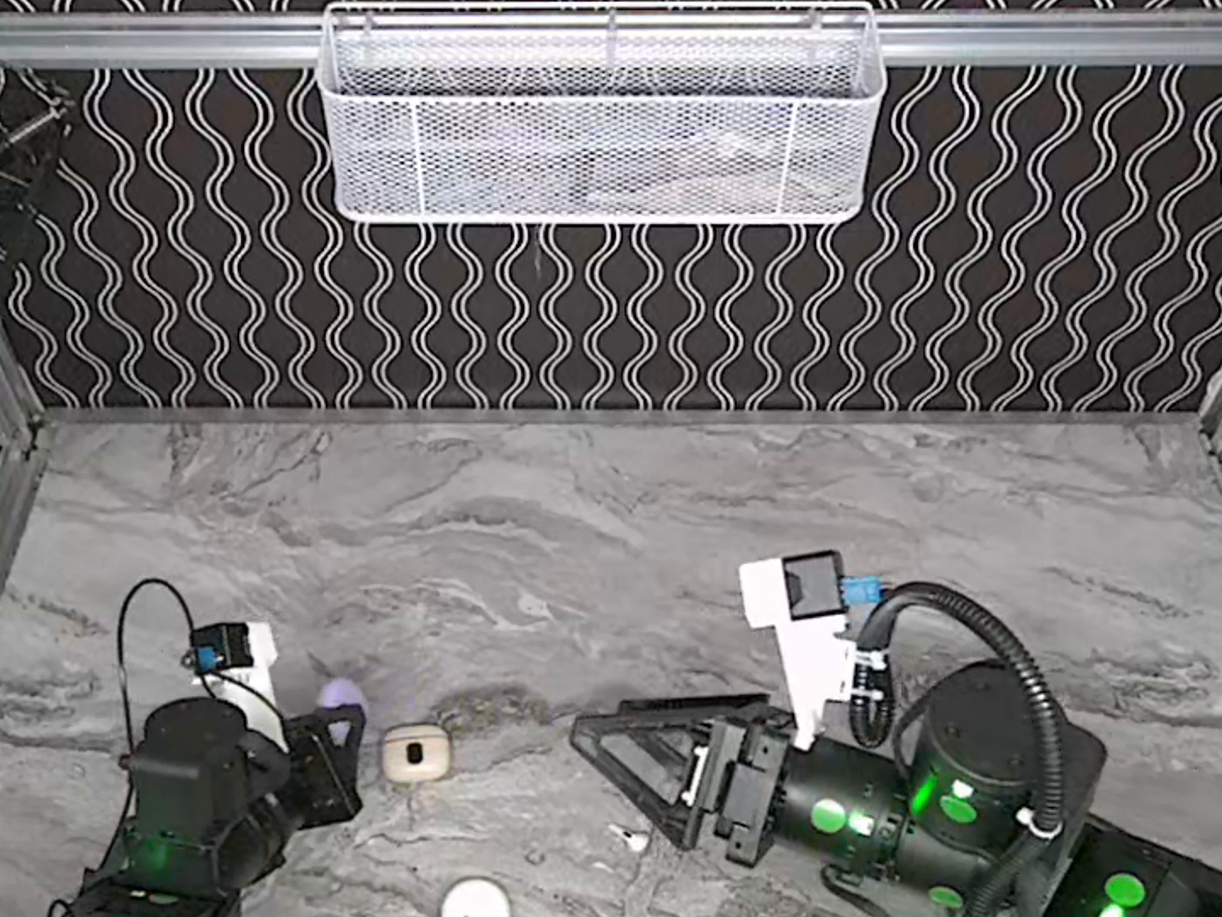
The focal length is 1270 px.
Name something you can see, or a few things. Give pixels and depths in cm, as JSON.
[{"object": "white round charging case", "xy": [474, 912], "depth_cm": 90.1}]
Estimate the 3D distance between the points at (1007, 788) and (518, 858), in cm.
51.5
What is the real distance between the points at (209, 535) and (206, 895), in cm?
49.7
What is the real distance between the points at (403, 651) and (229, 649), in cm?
27.7
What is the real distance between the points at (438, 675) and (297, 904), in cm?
21.8
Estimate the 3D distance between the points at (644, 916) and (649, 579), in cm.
30.9
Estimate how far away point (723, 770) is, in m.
0.56
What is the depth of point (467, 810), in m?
0.98
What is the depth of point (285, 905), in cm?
92.5
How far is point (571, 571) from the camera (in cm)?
111.9
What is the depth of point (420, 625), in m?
1.08
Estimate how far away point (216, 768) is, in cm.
69.8
